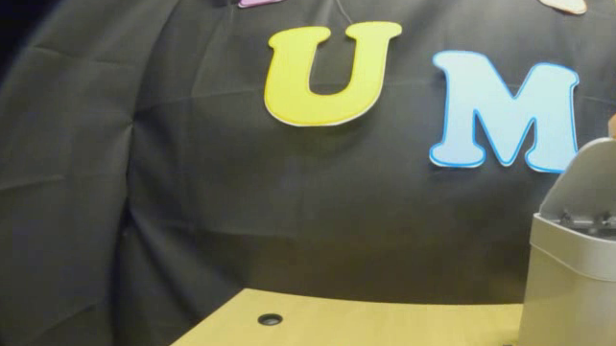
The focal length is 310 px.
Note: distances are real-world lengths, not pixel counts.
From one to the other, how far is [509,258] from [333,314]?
467 mm

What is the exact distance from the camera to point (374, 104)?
2.365 feet

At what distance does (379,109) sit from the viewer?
0.716 metres

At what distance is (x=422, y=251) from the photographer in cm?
66.6

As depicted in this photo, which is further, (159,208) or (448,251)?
(159,208)

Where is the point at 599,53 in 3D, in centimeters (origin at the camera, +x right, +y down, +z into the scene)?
(75.6, -46.3, 52.5)

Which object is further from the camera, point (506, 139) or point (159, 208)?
point (159, 208)

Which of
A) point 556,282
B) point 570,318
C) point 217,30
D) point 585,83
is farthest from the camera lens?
point 217,30

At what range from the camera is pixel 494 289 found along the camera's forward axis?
0.600 meters

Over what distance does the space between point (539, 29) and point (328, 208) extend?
31.80 inches

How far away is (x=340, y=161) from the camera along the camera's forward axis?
0.740 metres

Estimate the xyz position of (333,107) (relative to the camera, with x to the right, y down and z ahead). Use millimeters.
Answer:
(54, -182, 749)

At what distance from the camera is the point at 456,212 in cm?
64.3

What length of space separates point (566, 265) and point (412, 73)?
1.994ft

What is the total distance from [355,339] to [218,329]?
0.317 metres

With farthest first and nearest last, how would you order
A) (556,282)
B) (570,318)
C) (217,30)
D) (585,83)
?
(217,30)
(585,83)
(556,282)
(570,318)

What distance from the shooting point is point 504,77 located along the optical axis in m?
0.622

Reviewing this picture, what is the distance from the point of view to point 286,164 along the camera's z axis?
0.785 metres

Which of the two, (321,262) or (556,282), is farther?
(321,262)

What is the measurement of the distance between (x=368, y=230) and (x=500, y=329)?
0.410 metres

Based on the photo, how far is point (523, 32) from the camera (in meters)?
0.608

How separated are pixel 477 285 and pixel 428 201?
10.81 inches

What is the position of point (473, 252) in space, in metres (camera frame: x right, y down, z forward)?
(0.387, 0.213, 0.625)
